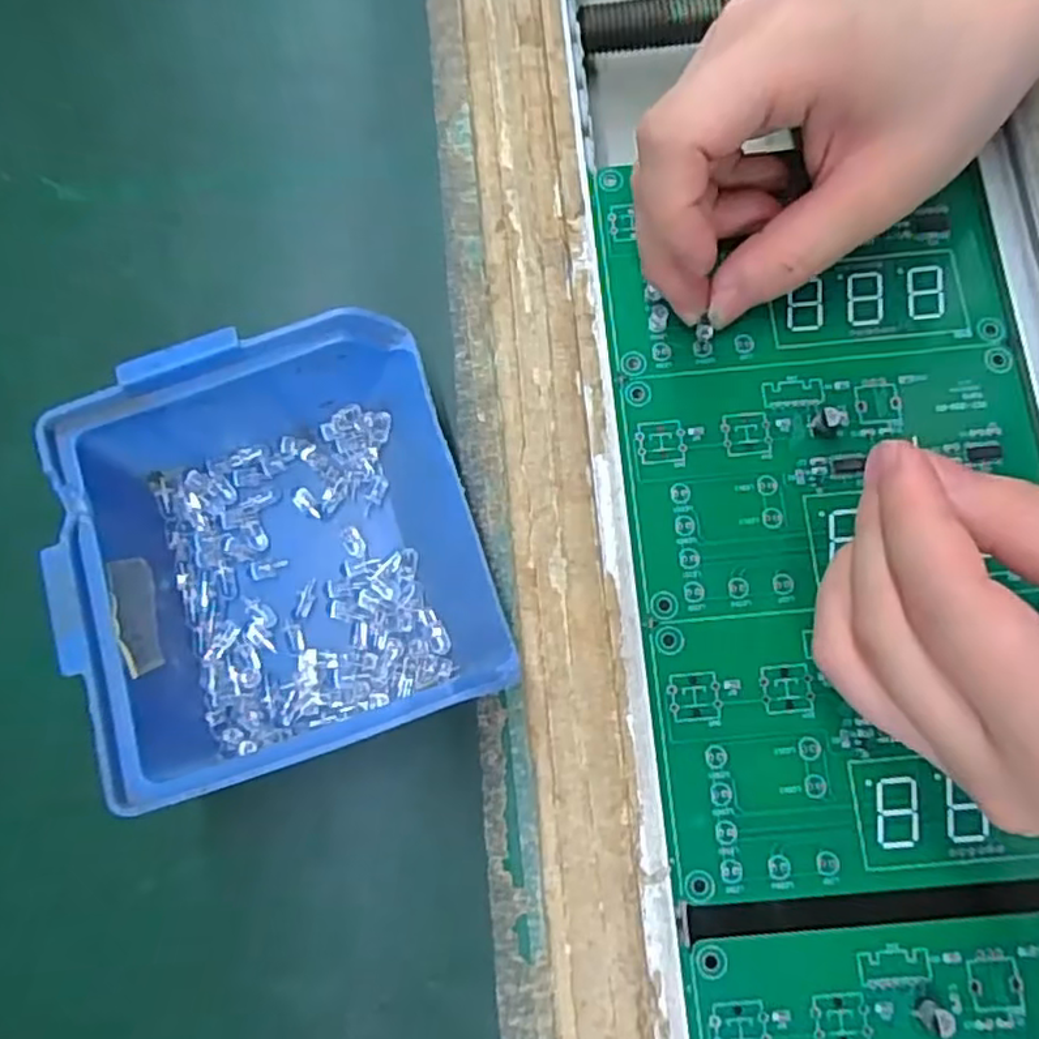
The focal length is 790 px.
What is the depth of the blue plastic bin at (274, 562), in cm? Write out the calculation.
Opposite edges: (50, 626), (463, 488)
Actual size ~ 11.4 cm
Size in pixels = sqrt((463 - 50)**2 + (626 - 488)**2) = 435 px
Distance = focal length * actual size / size in pixels = 790 * 11.4 / 435 = 20.7 cm
